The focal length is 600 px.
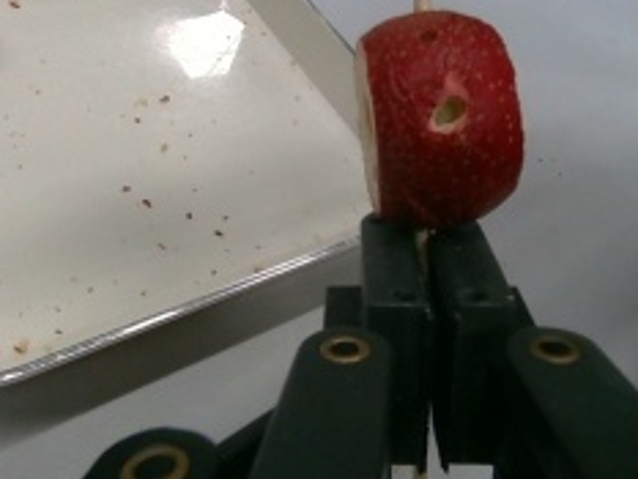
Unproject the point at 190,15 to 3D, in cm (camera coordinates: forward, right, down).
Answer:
(21.2, -4.6, -8.0)

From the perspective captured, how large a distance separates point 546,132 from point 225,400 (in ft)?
0.548

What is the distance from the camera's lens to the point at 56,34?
0.618ft

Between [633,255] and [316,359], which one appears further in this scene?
[633,255]

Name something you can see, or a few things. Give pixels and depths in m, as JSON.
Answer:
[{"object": "tray", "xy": [195, 45], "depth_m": 0.203}]

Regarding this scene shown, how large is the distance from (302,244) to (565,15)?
0.733ft

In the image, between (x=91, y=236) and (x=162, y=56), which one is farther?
(x=162, y=56)

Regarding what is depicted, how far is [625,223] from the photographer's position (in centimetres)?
21.0

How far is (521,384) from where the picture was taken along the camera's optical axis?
0.210 feet

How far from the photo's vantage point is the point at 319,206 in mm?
174

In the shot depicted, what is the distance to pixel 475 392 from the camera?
75mm

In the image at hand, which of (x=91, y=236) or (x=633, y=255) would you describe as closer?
(x=91, y=236)

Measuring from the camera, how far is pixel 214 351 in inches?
5.62

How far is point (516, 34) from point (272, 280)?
202mm

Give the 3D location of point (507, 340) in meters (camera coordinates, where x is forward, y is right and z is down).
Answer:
(0.071, 0.023, 0.012)

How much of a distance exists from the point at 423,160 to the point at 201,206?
3.75 inches

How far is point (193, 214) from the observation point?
6.33 inches

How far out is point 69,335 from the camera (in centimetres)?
13.4
